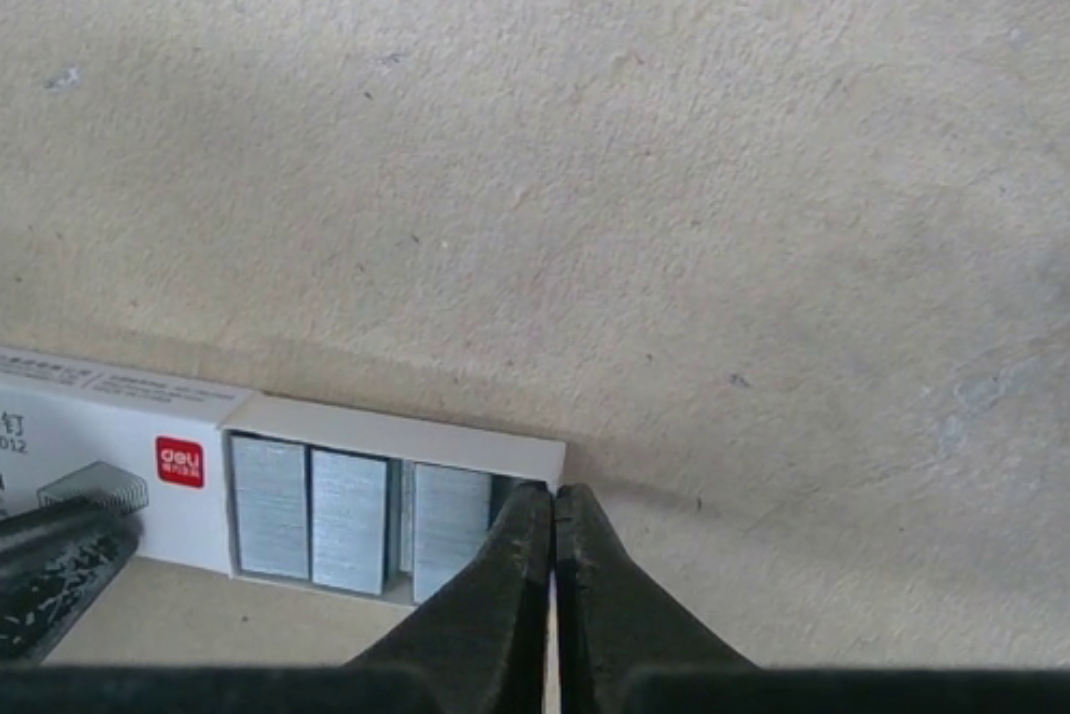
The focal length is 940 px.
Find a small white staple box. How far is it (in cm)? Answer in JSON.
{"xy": [65, 428], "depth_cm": 15.6}
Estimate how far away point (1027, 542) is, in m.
0.15
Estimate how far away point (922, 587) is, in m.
0.16
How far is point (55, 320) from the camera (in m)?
0.17
